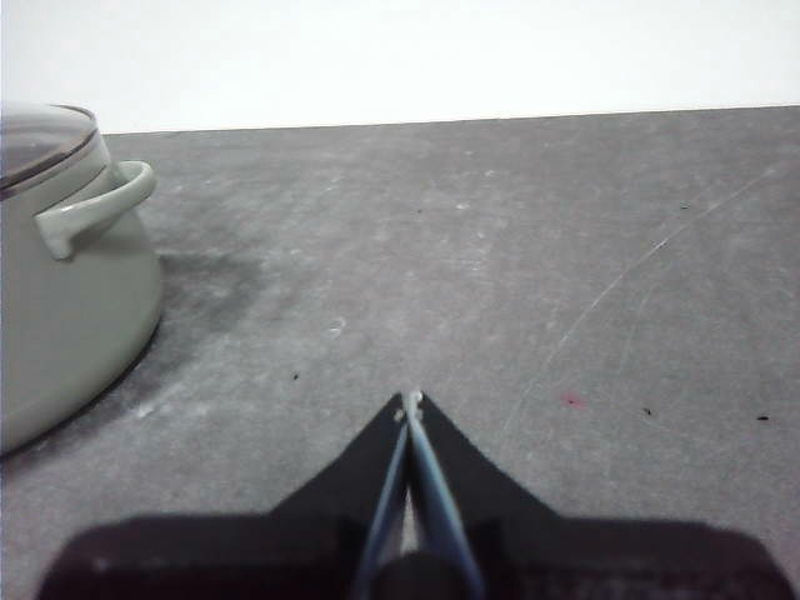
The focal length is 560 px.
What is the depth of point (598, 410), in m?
0.29
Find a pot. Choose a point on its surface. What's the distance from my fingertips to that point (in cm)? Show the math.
Where the fingertips would meet: pixel (409, 406), depth ≈ 13.4 cm
Pot: pixel (63, 314), depth ≈ 28.6 cm
Forward = object depth − fingertip depth = 28.6 − 13.4 = 15.2 cm
Right of the fingertips ≈ -17.5 cm
Down from the fingertips ≈ -1.8 cm
Straight-line distance = √(forward² + right² + down²) = √(15.2² + (-17.5)² + (-1.8)²) = 23.2 cm
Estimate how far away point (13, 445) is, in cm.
28.9
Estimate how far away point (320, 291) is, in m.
0.42
